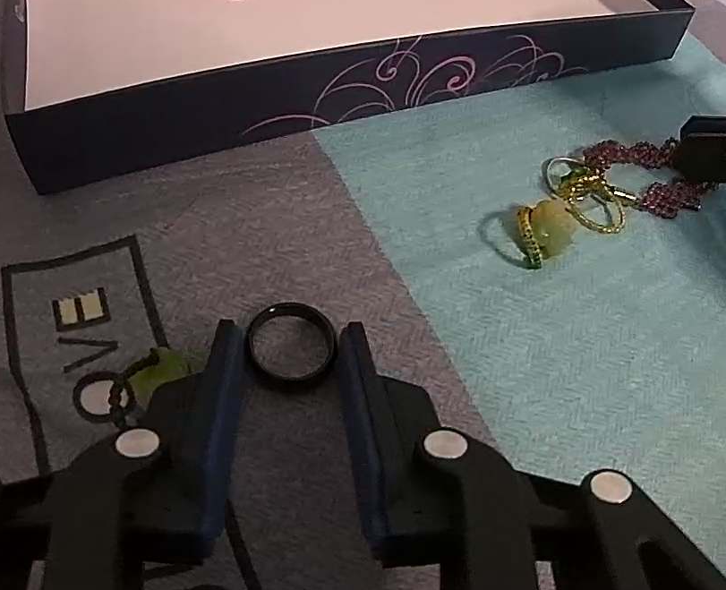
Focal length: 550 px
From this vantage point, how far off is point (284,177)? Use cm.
15.9

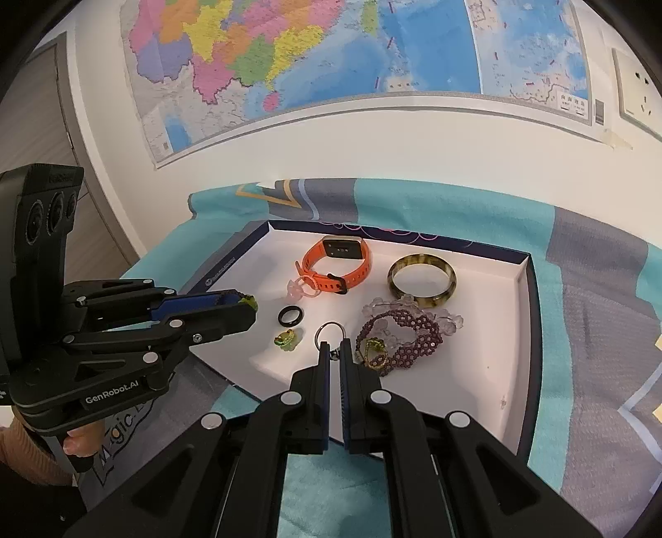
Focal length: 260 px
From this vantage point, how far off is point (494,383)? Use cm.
13.7

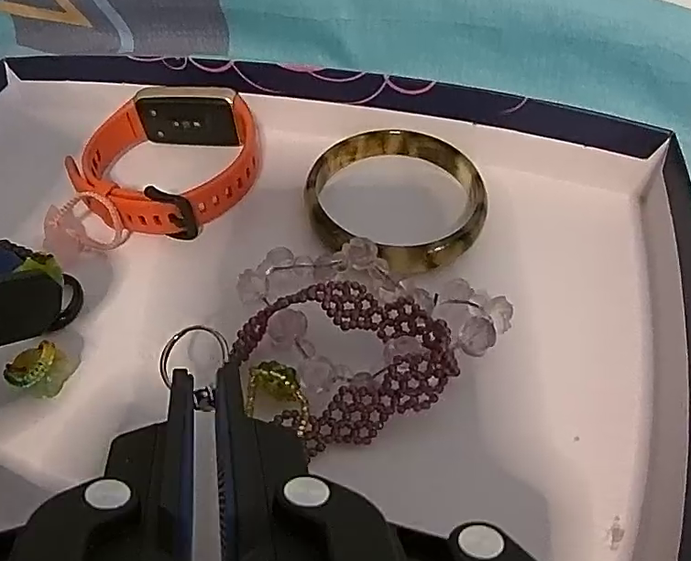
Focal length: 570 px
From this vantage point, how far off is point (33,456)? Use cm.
13.3

